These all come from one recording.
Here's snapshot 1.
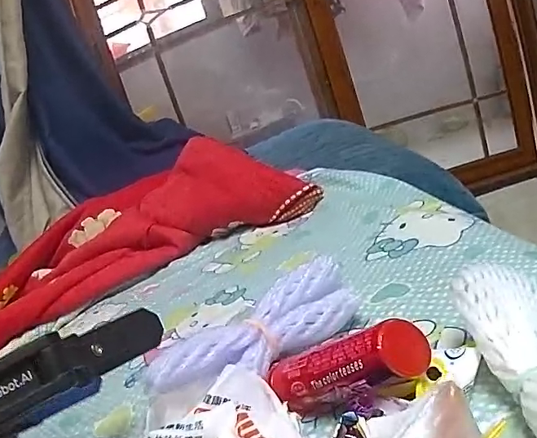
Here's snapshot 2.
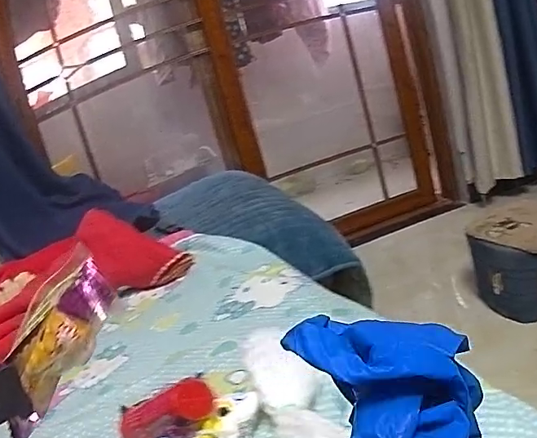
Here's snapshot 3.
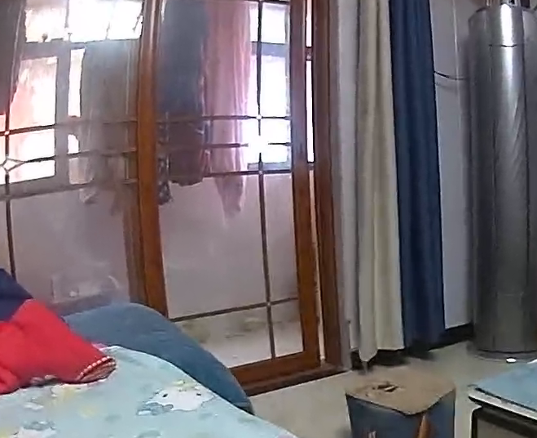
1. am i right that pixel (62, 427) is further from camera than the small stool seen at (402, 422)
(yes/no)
No
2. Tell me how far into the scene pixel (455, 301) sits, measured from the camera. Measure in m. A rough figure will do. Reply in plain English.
Approximately 2.5 m.
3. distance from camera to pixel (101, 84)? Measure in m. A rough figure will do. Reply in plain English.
Pixel (101, 84) sits about 2.0 m away.
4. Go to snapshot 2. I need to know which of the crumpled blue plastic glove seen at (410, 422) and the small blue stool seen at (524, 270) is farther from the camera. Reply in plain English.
It's the small blue stool.
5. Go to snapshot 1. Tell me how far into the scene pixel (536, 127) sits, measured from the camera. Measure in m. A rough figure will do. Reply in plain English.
Around 2.0 m.
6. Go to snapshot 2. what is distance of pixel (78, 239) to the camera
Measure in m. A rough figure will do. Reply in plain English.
Looks like 0.7 m.
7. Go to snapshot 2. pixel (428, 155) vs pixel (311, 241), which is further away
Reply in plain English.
Pixel (428, 155), it's more distant.
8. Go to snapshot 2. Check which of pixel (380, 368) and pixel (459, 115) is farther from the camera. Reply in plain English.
Pixel (459, 115) is further.
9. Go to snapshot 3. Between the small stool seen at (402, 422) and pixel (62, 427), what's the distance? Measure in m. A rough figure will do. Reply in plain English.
approx 1.0 m
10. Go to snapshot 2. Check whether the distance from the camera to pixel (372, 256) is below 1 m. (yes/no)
No
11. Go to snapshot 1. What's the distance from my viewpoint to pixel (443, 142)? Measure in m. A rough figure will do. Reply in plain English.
It's about 2.0 m away.
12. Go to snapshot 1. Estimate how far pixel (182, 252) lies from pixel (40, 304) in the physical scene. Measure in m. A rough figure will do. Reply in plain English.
0.2 m or so.
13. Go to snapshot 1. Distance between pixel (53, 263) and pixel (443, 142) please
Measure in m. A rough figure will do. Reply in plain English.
About 1.7 m apart.
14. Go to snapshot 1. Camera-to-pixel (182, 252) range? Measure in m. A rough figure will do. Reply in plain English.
0.6 m.
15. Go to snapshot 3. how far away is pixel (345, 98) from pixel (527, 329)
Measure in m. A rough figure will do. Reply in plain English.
Roughly 1.4 m in a straight line.
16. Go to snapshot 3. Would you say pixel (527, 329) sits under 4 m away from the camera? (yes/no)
Yes
